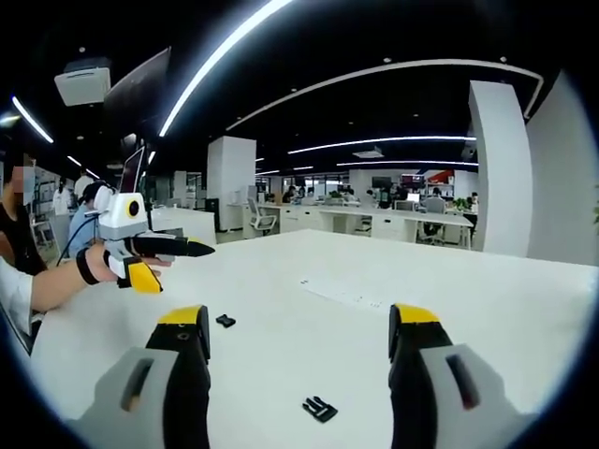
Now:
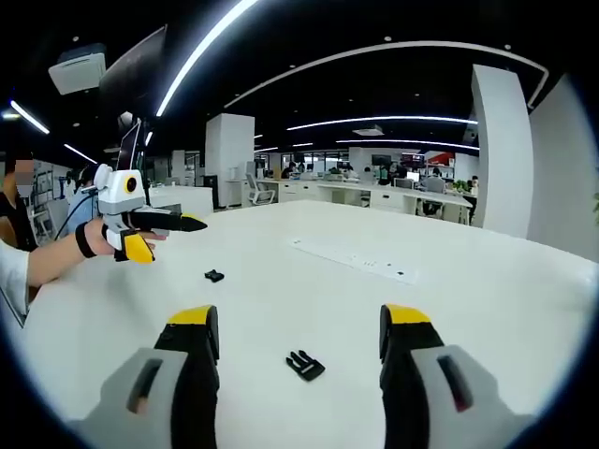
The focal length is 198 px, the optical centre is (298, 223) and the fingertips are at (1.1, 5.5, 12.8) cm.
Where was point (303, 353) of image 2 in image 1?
[317, 398]
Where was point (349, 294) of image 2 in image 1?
[357, 338]
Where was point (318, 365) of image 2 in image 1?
[331, 408]
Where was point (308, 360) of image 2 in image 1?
[322, 405]
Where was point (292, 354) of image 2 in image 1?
[308, 401]
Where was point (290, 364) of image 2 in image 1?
[306, 409]
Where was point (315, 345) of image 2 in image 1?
[328, 390]
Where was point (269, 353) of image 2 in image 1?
[284, 399]
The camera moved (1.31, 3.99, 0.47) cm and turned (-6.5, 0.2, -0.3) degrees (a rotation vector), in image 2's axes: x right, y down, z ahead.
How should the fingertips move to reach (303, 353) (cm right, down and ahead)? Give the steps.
Same point in image 1: (317, 398)
Lens distortion: too large to triangulate
Estimated depth ≈ 15.0 cm
Right of the camera ≈ 0.4 cm
Down from the camera ≈ 11.7 cm
Offset = (right, down, depth) - fingertips = (0.4, 11.7, 15.0) - (1.1, 5.5, 12.8) = (-0.7, 6.2, 2.2) cm
Would the fingertips close on that exact spot? no
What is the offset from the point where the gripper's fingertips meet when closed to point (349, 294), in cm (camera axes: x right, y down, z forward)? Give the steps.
Same point in image 1: (357, 338)
Lens distortion: too large to triangulate
Estimated depth ≈ 25.8 cm
Right of the camera ≈ 7.1 cm
Down from the camera ≈ 10.0 cm
Offset = (right, down, depth) - fingertips = (7.1, 10.0, 25.8) - (1.1, 5.5, 12.8) = (6.0, 4.5, 13.0) cm
Would the fingertips close on that exact spot? no
